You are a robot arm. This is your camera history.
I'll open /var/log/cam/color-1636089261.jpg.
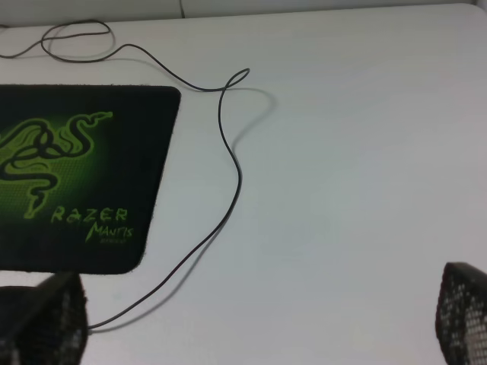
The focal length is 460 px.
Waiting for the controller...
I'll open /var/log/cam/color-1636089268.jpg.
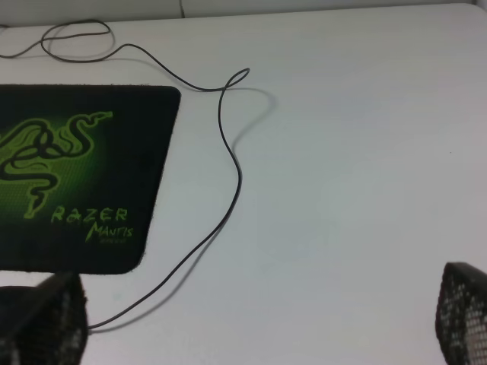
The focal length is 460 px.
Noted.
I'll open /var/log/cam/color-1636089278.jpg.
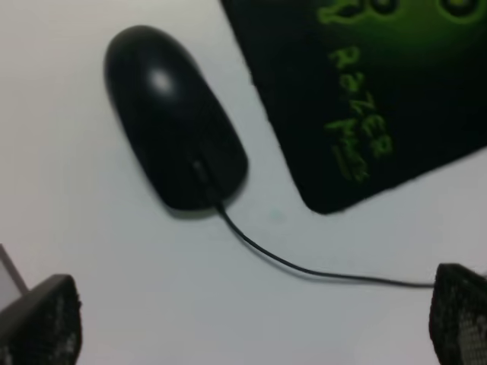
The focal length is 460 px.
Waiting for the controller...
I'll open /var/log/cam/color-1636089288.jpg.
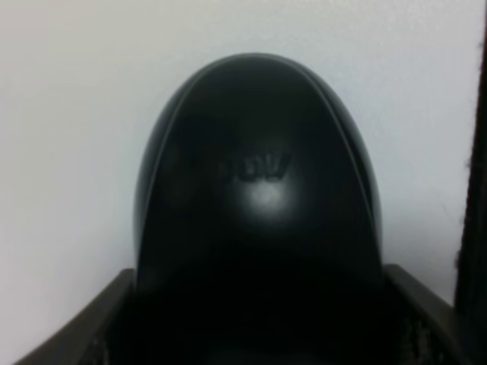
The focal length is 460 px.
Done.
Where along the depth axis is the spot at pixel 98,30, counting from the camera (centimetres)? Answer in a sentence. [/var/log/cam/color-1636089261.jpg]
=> The image puts the spot at pixel 98,30 at a depth of 64.6 centimeters.
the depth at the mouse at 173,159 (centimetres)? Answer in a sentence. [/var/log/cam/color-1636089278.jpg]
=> The depth at the mouse at 173,159 is 25.8 centimeters.
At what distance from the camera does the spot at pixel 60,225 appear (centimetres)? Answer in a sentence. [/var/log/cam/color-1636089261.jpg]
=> By my estimate, the spot at pixel 60,225 is 43.8 centimeters from the camera.
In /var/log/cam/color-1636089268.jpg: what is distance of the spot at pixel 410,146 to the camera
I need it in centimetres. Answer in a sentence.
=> The spot at pixel 410,146 has a depth from the camera of 47.3 centimeters.
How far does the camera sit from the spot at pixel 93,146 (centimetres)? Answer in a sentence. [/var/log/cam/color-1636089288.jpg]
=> In camera coordinates, the spot at pixel 93,146 has a depth of 11.5 centimeters.
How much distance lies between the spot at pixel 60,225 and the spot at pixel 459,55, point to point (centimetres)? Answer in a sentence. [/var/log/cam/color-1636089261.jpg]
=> Between the spot at pixel 60,225 and the spot at pixel 459,55, the distance is 49.2 centimeters.
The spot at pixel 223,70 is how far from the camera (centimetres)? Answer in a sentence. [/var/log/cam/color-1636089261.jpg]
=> The range from the camera to the spot at pixel 223,70 is 57.2 centimeters.
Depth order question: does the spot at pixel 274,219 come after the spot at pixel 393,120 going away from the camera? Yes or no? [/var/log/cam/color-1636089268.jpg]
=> No
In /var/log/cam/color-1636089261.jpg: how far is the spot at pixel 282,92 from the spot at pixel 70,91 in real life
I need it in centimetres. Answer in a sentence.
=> Taking depth into account, the spot at pixel 70,91 and the spot at pixel 282,92 are 25.7 centimeters apart.
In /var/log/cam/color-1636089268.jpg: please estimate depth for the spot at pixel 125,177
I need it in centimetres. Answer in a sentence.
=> The spot at pixel 125,177 is at a depth of 47.1 centimeters.
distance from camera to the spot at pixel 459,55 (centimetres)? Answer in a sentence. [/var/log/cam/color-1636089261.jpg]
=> Measured from the camera, the spot at pixel 459,55 is 55.9 centimeters away.
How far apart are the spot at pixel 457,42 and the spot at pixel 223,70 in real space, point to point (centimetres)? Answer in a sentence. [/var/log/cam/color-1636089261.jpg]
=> The distance separating the spot at pixel 457,42 and the spot at pixel 223,70 is roughly 29.2 centimeters.
